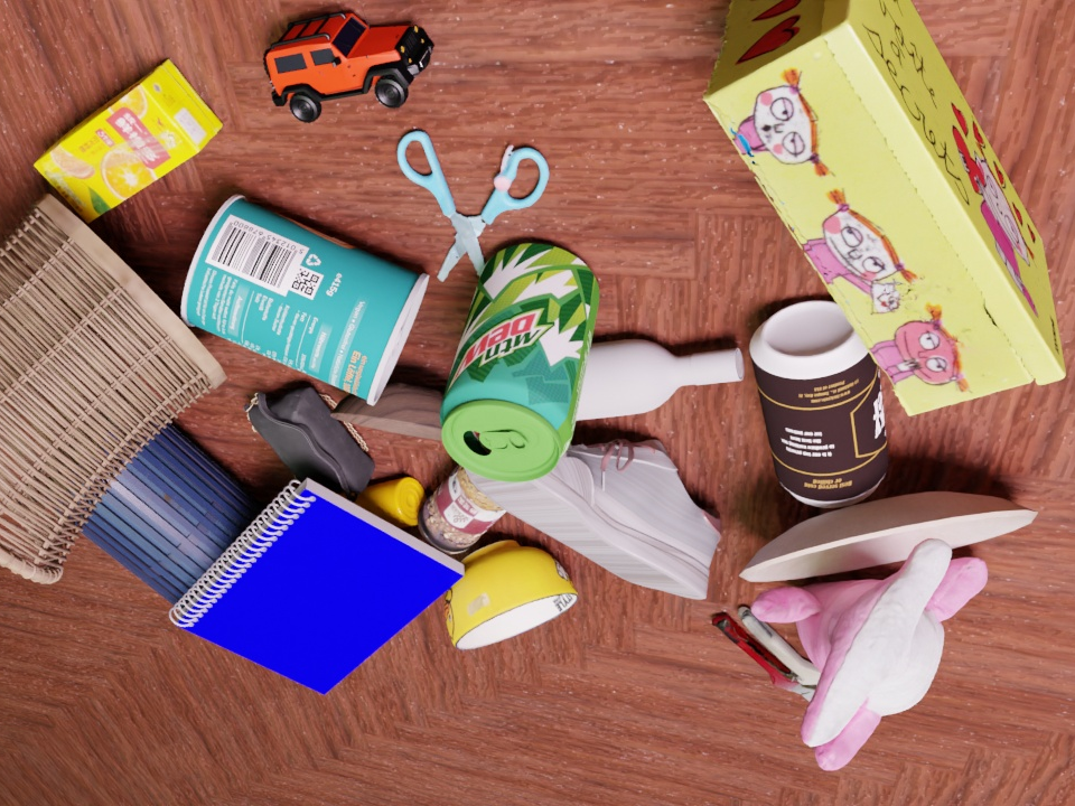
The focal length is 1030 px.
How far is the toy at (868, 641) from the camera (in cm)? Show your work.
Endpoints: (982, 561), (821, 768)
Real span ≈ 18.9 cm
Span in pixels = sqrt((982 - 821)^2 + (768 - 561)^2) = 262 px
Depth = focal length * real span / span in pixels = 1030 * 18.9 / 262 = 74.3 cm
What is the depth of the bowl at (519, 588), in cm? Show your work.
Endpoints: (445, 623), (567, 573)
Real span ≈ 11.6 cm
Span in pixels = sqrt((567 - 445)^2 + (623 - 573)^2) = 132 px
Depth = focal length * real span / span in pixels = 1030 * 11.6 / 132 = 90.5 cm
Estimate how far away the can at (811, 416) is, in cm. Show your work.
Endpoints: (802, 302), (844, 506)
Real span ≈ 13.4 cm
Span in pixels = sqrt((844 - 802)^2 + (506 - 302)^2) = 208 px
Depth = focal length * real span / span in pixels = 1030 * 13.4 / 208 = 66.4 cm
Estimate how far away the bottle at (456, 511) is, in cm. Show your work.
Endpoints: (428, 542), (480, 491)
Real span ≈ 6.1 cm
Span in pixels = sqrt((480 - 428)^2 + (542 - 491)^2) = 73 px
Depth = focal length * real span / span in pixels = 1030 * 6.1 / 73 = 86.1 cm
